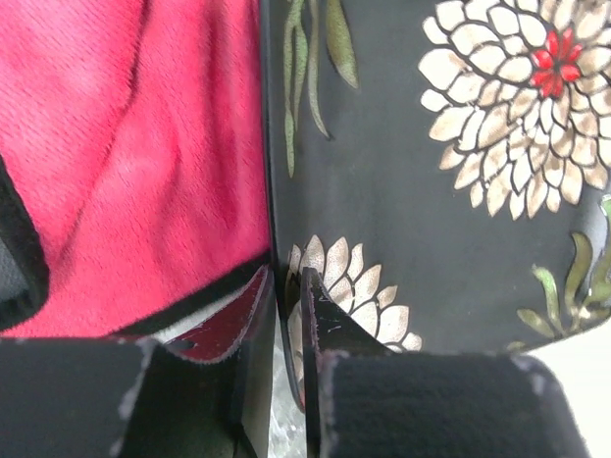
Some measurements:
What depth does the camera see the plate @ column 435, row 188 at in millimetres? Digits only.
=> 166
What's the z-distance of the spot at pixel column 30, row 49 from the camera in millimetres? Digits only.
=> 100
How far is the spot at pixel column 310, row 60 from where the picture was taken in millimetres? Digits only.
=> 135
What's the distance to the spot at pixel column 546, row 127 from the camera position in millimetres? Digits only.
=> 174
